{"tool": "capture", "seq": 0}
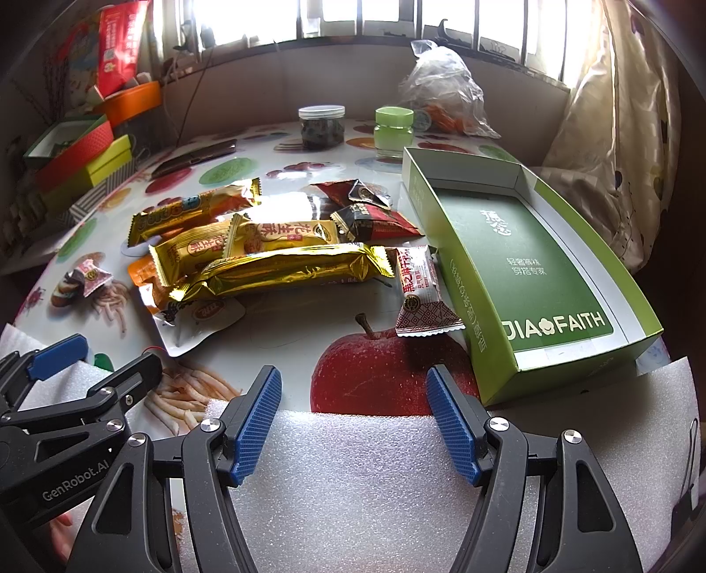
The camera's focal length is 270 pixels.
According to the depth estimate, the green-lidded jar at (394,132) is 305mm from the camera.
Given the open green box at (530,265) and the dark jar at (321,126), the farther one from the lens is the dark jar.
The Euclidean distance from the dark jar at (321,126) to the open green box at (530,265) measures 333mm.
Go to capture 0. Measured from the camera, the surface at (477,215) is 218mm away.
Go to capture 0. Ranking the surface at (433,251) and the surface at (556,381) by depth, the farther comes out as the surface at (433,251).
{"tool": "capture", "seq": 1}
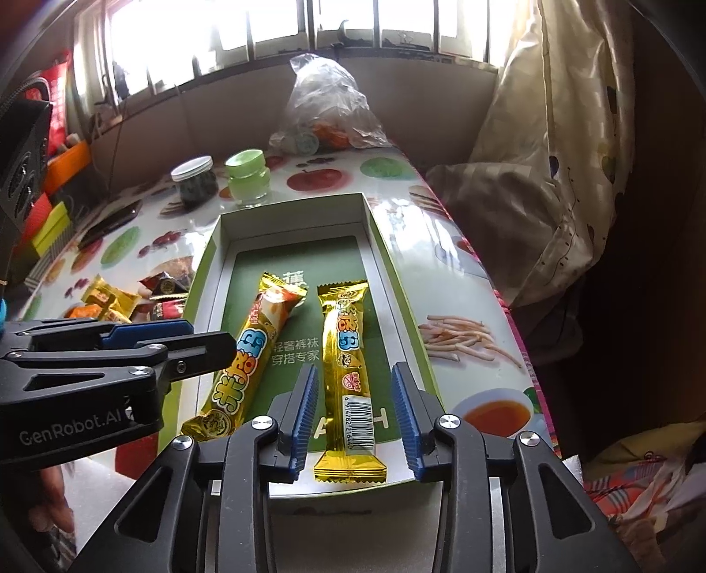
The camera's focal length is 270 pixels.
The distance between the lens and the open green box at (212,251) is 218mm.
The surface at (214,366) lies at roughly 112mm from the camera.
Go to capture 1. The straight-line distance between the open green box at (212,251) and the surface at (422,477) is 231mm.
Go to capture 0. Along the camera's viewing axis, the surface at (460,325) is 131mm out.
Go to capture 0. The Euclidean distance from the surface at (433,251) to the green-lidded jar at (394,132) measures 231mm.
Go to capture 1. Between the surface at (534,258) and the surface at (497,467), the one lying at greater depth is the surface at (534,258).
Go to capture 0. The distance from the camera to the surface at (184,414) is 108mm.
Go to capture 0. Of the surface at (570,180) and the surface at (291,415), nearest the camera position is the surface at (291,415).
